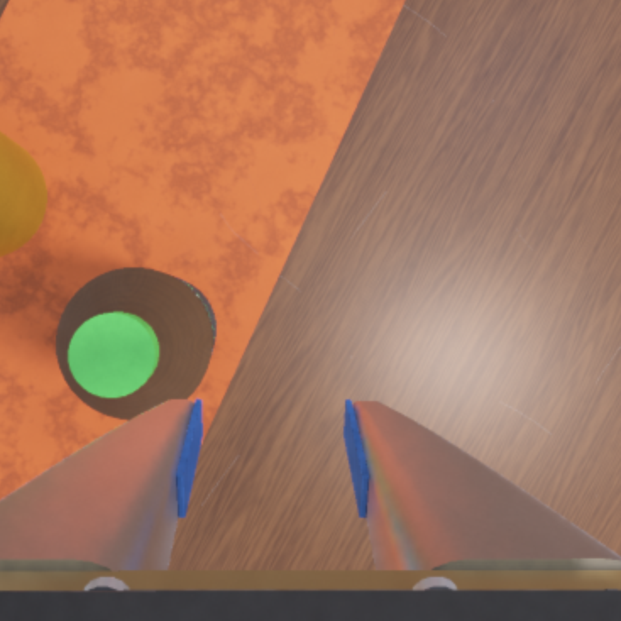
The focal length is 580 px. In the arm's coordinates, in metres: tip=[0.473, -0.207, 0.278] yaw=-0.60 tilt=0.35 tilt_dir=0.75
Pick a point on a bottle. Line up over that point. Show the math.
Bottle: pixel (131, 346)
Going straight down, the gripper lands at: (241, 333)
Error right in the picture ≈ -0.044 m
Error up in the picture ≈ 0.006 m, after correcting for the viewing angle (in raw pixels, the point is below the landing spot)
Picture right, in the arm's axes = (cos(yaw), sin(yaw)) = (cos(-0.60), sin(-0.60)) = (0.825, -0.565)
Picture up, in the arm's axes = (-sin(yaw), cos(yaw)) = (0.565, 0.825)
Move = error right · picture right + error up · picture up = -0.044 · (0.825, -0.565) + 0.006 · (0.565, 0.825) = (-0.033, 0.030) m
New position = tip + move = (0.473, -0.207) + (-0.033, 0.030) = (0.440, -0.177) m
Length of the move = √((-0.033)² + 0.030²) = 0.045 m
Lined up before the move (within 0.02 m)? 0.045 ≥ 0.02, so no
